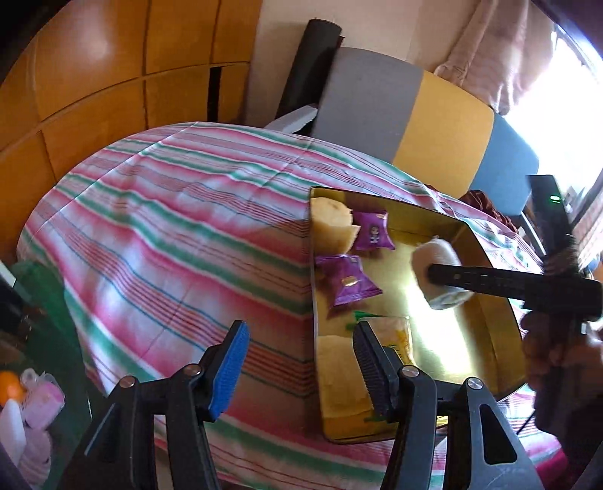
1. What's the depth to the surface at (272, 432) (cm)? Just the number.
14.6
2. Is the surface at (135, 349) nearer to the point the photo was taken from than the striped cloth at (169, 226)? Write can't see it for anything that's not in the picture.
Yes
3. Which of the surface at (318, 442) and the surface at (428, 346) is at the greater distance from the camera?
surface at (428, 346)
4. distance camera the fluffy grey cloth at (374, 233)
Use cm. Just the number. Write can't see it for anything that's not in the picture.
can't see it
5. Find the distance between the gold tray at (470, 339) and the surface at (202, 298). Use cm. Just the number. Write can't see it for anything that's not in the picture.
32.5
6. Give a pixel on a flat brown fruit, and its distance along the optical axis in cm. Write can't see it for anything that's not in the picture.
can't see it
